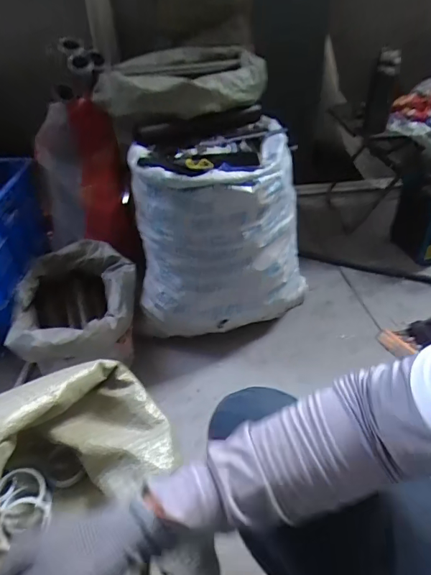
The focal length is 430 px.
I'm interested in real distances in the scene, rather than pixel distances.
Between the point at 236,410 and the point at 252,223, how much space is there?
55.9 cm

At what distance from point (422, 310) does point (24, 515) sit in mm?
1146

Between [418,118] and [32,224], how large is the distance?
4.057 ft

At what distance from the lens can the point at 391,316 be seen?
1267mm

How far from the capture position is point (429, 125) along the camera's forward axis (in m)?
1.282

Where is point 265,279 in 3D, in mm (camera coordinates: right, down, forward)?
(125, -19, 1069)

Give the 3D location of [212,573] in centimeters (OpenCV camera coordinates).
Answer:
(-0.4, 34.9, 51.9)

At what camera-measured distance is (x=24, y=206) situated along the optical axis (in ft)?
4.345

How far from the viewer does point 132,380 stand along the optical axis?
63.5cm

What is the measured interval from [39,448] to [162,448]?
194 millimetres

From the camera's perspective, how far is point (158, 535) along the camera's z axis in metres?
0.327

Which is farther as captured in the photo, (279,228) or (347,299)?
(347,299)

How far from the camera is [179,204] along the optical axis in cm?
93.4

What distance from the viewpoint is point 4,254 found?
3.684ft

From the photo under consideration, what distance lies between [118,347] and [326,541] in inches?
28.67

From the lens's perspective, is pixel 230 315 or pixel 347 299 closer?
pixel 230 315

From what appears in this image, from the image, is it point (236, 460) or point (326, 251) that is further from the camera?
point (326, 251)

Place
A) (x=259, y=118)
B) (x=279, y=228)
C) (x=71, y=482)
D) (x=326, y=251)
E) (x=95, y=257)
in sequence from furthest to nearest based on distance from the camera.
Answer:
(x=326, y=251) > (x=95, y=257) > (x=259, y=118) > (x=279, y=228) > (x=71, y=482)

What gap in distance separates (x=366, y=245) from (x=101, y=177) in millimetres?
888

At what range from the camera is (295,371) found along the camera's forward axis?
1147 mm

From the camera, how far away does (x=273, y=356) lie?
1.148 metres

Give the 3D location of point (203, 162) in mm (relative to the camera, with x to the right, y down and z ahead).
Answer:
(-25, -265, 904)

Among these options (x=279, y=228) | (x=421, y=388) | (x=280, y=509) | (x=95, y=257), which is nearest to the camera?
(x=421, y=388)
